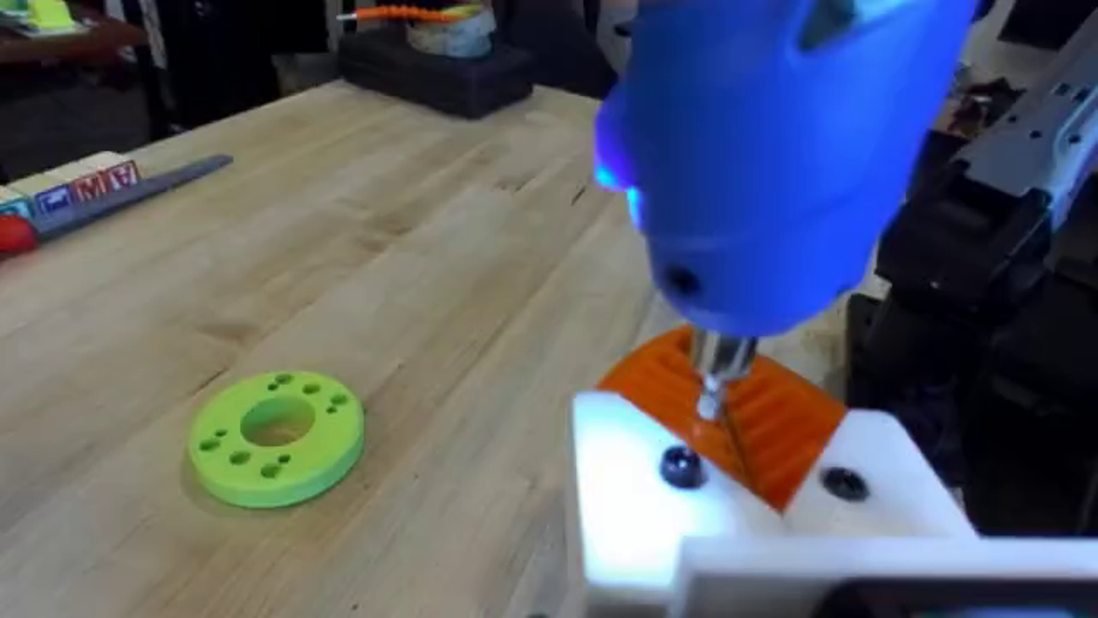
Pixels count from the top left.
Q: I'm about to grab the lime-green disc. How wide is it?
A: 88 mm.
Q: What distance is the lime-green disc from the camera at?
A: 357 mm.
